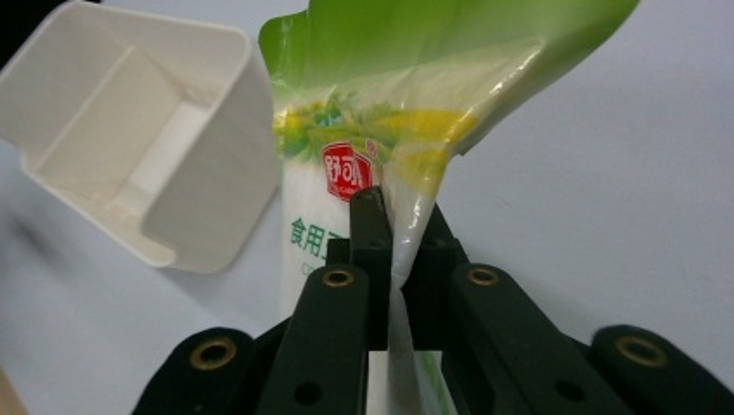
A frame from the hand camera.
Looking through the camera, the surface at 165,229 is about 0.197 m away.
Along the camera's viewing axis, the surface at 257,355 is 0.059 m out.
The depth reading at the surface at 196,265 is 0.232 m.
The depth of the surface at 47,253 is 0.346 m.
